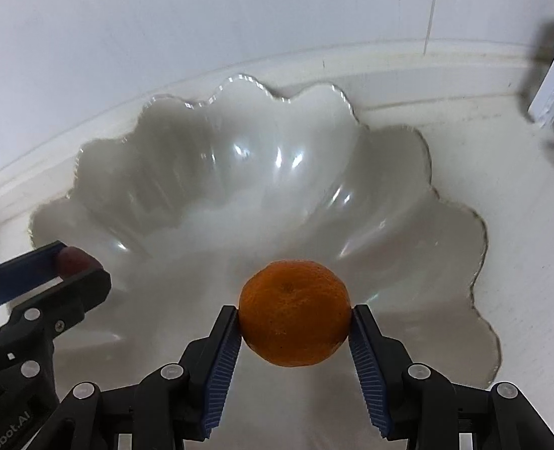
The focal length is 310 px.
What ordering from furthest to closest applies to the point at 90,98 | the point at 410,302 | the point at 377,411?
1. the point at 90,98
2. the point at 410,302
3. the point at 377,411

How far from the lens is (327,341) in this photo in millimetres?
104

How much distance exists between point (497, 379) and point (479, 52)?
0.28 metres

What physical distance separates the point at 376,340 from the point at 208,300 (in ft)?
0.43

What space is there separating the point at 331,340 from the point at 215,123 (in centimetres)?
16.6

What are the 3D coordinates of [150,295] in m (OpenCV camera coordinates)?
(-0.090, 0.049, 0.202)

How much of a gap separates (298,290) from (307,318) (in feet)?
0.03

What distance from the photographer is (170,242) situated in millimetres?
219

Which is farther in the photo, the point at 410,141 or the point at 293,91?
the point at 293,91

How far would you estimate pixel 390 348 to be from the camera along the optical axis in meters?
0.09

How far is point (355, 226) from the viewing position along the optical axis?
0.617 feet

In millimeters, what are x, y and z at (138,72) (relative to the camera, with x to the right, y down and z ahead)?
(-110, -119, 205)

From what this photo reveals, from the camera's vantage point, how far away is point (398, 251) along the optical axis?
164mm

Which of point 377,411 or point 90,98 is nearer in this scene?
point 377,411

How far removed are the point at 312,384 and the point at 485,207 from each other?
0.18 meters

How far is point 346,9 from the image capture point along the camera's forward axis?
0.615 feet

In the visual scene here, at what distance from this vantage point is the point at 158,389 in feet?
0.23

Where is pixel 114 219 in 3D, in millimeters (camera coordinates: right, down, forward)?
(-122, -4, 210)

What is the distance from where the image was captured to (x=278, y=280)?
0.365 feet

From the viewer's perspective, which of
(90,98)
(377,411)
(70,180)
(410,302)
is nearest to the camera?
(377,411)

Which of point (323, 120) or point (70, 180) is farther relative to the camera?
point (70, 180)

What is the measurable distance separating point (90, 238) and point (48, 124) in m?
0.13

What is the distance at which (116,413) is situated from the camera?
6.2 cm
